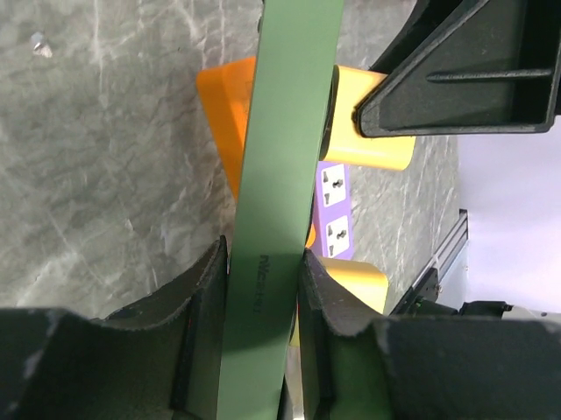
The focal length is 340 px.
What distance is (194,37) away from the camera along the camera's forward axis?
0.751 ft

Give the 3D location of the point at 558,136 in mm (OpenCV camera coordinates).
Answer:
(456, -123, 554)

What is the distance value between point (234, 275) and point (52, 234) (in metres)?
0.121

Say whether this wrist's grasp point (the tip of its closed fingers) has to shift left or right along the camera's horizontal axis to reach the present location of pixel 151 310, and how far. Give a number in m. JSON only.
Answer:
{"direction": "left", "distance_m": 0.023}

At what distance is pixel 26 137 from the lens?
0.171 meters

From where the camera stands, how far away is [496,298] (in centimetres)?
78.2

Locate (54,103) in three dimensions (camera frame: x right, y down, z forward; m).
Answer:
(-0.117, -0.057, 0.177)

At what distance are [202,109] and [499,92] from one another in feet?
0.582

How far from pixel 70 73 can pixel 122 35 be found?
0.038m

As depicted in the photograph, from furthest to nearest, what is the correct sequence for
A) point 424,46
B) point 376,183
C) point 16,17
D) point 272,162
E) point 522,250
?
point 522,250 > point 376,183 > point 16,17 > point 424,46 > point 272,162

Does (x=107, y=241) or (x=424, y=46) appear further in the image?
(x=107, y=241)

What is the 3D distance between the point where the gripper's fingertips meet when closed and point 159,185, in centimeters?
11.1

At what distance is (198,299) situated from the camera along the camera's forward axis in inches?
3.40

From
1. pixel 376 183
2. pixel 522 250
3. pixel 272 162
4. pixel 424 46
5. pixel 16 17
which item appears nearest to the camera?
pixel 272 162

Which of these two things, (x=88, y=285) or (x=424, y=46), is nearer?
(x=424, y=46)

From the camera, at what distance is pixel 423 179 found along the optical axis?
0.541 m

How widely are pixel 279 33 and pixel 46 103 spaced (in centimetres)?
13.7

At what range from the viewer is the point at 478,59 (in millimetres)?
144

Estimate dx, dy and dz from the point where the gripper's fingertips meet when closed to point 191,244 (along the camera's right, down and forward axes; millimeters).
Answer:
(-58, 6, 99)

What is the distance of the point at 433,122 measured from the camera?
0.486 feet

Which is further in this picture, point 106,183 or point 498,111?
point 106,183

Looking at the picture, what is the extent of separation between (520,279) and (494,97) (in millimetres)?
735

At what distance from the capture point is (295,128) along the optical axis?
116mm

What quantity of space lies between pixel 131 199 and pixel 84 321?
0.615 ft

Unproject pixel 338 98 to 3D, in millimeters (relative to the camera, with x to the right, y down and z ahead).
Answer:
(25, -47, 141)

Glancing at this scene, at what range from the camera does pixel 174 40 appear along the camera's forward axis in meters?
0.220

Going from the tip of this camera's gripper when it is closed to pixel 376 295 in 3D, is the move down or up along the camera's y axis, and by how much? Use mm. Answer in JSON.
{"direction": "down", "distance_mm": 23}
